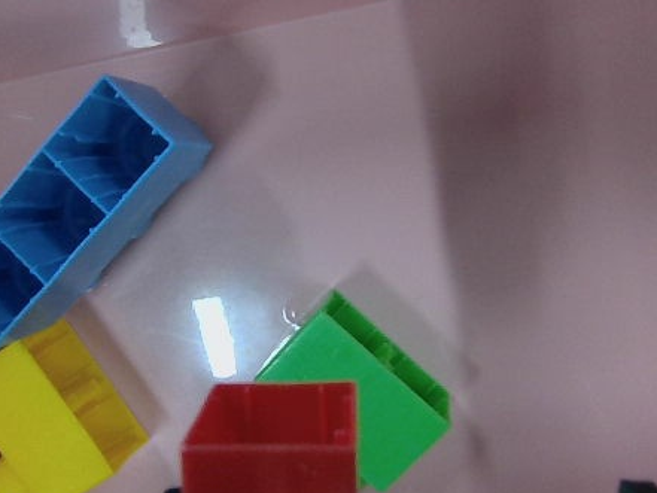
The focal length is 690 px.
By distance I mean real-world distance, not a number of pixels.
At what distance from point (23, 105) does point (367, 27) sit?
0.474 feet

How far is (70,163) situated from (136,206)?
0.083 ft

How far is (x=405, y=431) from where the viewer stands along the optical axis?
250 mm

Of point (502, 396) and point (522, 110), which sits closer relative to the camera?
point (522, 110)

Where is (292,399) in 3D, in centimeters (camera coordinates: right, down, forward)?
(-0.8, 3.3, 14.9)

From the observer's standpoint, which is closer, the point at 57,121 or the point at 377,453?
the point at 377,453

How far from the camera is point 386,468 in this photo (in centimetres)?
25.3

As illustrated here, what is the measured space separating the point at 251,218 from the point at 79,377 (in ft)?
0.316

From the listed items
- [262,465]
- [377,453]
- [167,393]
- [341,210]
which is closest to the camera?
[262,465]

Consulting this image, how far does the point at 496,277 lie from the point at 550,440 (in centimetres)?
7.2

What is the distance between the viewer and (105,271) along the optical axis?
0.294m

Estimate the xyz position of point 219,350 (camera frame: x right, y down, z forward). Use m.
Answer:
(-0.046, 0.044, 0.293)

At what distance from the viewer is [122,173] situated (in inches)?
9.91

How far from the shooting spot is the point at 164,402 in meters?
0.302

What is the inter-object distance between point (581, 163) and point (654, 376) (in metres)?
0.090

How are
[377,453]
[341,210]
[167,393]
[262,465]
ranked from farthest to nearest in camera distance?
1. [167,393]
2. [341,210]
3. [377,453]
4. [262,465]

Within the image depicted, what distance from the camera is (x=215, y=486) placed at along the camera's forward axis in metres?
0.127

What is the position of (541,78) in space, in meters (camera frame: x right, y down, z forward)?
(0.080, -0.064, 0.256)

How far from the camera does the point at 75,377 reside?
0.286 meters

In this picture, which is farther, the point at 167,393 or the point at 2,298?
the point at 167,393

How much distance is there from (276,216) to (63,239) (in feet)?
0.263

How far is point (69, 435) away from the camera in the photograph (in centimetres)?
27.5

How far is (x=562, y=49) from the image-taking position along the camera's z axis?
25.4cm
